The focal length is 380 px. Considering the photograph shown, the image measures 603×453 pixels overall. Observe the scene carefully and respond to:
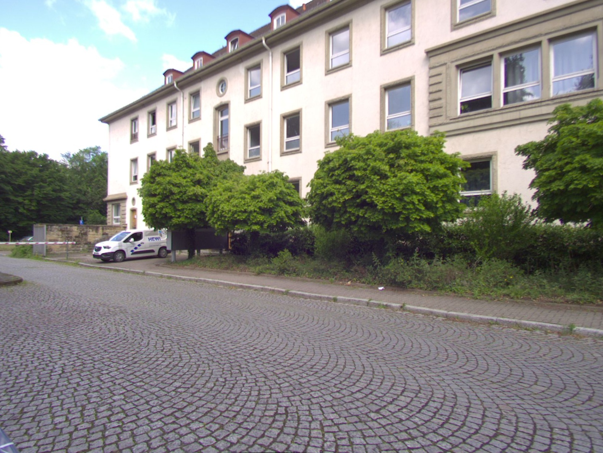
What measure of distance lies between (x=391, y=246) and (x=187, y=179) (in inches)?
406

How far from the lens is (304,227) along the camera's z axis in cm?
1590

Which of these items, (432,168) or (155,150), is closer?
(432,168)

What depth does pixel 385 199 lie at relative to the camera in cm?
988

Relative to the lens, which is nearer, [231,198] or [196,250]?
[231,198]

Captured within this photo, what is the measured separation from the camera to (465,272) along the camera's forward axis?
10202mm

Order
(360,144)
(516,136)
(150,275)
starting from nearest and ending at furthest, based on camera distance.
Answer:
1. (360,144)
2. (516,136)
3. (150,275)

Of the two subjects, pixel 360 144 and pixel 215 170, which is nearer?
pixel 360 144

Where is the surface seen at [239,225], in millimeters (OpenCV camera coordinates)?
(-2368, -29, 14033)

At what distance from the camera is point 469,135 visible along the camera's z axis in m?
14.4

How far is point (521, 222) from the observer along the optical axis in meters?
10.3

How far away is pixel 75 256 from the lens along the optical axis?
26.1 m

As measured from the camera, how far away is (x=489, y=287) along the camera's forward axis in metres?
9.42

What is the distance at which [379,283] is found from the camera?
10777 millimetres

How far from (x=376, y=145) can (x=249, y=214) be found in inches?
211

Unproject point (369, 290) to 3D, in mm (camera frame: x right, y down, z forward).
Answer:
(1887, 1730, 10748)

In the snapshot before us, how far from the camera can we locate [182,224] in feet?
54.5

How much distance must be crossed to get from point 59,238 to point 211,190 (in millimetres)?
18353

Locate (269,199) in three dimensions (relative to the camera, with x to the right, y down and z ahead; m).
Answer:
(-1.19, -0.96, 13.79)

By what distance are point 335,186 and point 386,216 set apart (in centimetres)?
169

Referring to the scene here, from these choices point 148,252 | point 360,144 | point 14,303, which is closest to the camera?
point 14,303

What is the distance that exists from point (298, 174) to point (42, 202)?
64710mm

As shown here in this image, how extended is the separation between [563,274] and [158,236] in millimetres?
19634
